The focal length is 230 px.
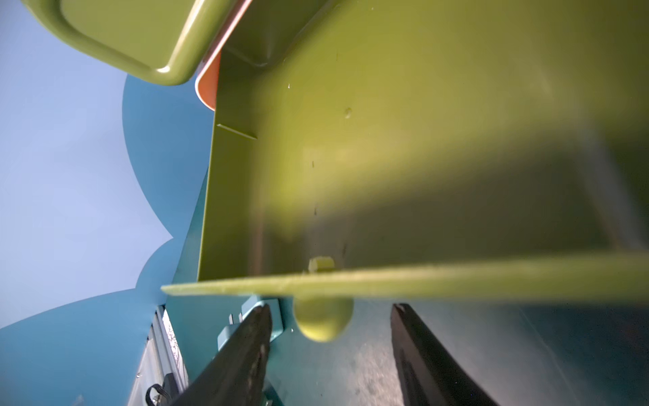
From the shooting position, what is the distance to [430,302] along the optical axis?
157 mm

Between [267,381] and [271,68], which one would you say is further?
[267,381]

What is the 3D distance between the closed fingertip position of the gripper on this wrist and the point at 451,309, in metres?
0.10

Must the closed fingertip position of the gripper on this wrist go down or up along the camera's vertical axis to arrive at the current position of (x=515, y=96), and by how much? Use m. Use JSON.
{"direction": "up", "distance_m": 0.083}

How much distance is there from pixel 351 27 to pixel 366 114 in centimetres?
5.8

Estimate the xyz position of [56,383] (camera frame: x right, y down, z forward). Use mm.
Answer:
(-607, 394, 519)

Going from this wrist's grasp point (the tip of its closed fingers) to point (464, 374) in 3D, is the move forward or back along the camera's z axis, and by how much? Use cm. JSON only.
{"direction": "back", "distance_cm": 3.2}

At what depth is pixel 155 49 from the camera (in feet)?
0.43

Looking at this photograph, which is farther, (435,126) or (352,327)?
(352,327)

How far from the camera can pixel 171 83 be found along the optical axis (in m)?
0.15

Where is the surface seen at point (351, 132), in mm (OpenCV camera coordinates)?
(16, -35, 129)

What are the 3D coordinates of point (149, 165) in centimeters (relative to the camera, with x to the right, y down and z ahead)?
(-40.8, -7.3, 53.5)

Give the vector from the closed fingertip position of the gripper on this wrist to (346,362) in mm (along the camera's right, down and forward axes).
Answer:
(15, 75, 93)

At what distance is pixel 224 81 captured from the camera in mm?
165

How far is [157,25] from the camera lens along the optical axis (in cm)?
12.1

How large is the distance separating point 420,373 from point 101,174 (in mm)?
660

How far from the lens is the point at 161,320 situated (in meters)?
0.56

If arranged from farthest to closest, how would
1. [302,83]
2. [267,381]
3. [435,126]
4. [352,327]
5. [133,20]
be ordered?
[267,381] > [352,327] > [302,83] > [133,20] > [435,126]

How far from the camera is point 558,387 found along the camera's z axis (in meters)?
0.11

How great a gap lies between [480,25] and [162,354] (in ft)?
2.23

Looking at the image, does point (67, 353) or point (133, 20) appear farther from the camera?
point (67, 353)

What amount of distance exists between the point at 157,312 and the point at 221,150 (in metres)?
0.66

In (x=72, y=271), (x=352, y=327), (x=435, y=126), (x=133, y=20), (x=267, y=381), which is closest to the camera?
(x=435, y=126)

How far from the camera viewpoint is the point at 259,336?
81 mm

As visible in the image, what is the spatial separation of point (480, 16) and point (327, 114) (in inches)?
3.23

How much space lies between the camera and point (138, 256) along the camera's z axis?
0.56m

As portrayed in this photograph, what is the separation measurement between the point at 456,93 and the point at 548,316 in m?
0.12
